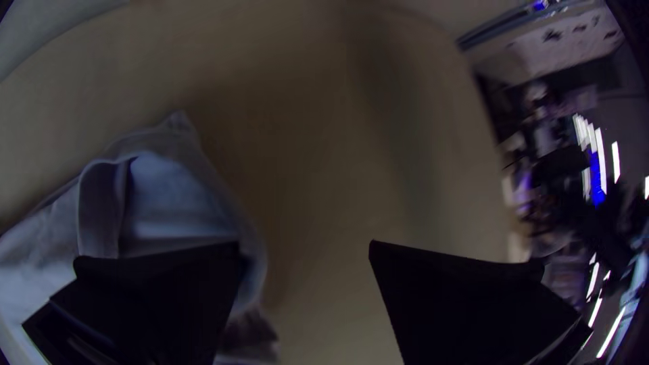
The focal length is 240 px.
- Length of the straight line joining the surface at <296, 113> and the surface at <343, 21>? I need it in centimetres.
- About 18.1 cm.
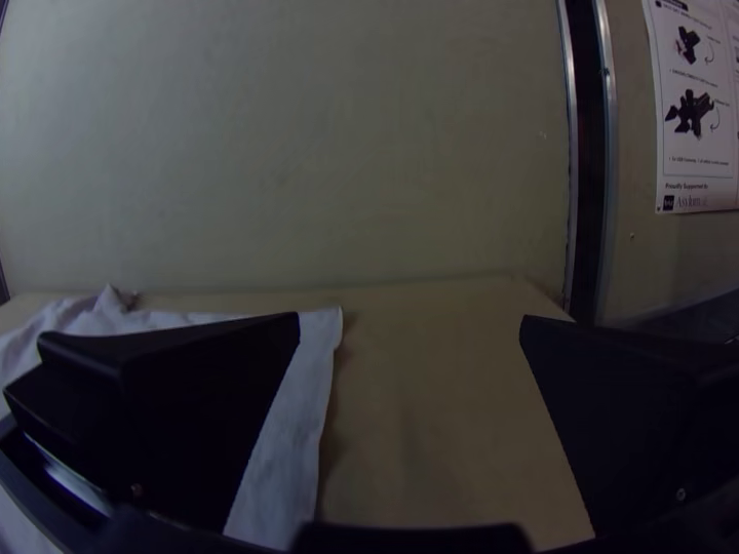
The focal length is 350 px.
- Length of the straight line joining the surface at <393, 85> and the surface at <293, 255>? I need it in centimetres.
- About 32.0 cm.
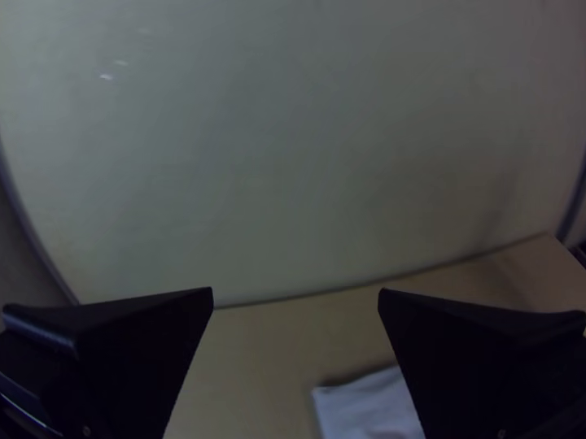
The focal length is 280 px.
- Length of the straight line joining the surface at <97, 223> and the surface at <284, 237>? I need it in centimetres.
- About 34.6 cm.
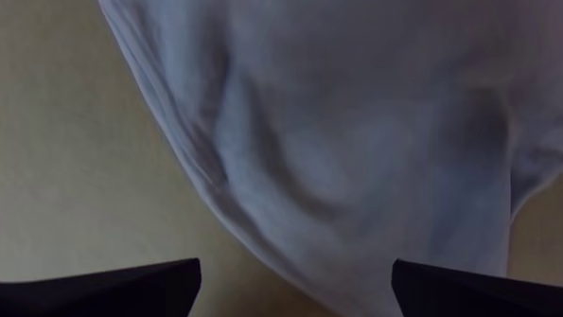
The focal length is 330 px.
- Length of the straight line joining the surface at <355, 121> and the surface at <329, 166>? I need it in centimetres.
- About 2.6 cm.
